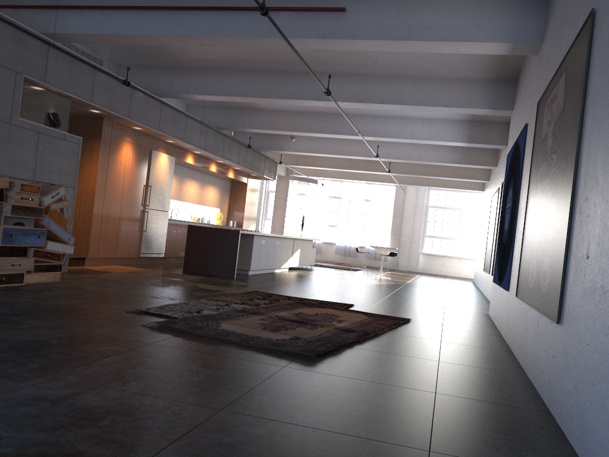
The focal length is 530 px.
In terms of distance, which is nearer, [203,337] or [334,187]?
[203,337]

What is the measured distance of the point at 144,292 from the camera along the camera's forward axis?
701 centimetres

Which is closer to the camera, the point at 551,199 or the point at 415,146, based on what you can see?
the point at 551,199

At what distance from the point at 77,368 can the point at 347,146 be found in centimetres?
1280

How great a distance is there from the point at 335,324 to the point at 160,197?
6.99 meters

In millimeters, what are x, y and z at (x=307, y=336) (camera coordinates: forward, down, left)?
(5015, 918, 187)

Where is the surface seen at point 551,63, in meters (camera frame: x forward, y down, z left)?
(5.22, -1.75, -2.22)

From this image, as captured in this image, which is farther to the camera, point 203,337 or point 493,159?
point 493,159

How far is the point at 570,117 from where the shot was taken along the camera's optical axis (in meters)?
3.89

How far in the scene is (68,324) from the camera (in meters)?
4.50

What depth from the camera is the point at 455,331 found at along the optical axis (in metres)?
6.68

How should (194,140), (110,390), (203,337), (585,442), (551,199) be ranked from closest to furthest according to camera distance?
(585,442)
(110,390)
(551,199)
(203,337)
(194,140)

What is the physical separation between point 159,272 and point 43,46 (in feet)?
14.2

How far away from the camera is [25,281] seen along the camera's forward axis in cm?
656

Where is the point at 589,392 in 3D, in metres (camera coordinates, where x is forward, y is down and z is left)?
(2.66, 0.77, -1.33)

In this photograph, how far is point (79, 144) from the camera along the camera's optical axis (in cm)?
831

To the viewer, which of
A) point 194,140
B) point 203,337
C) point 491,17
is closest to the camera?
point 203,337

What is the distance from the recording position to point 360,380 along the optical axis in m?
3.74

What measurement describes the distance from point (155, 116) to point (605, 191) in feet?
30.0

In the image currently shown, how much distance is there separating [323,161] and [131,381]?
15841mm

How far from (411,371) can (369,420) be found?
4.43ft

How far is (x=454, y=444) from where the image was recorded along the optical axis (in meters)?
2.69

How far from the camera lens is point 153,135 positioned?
10895 mm
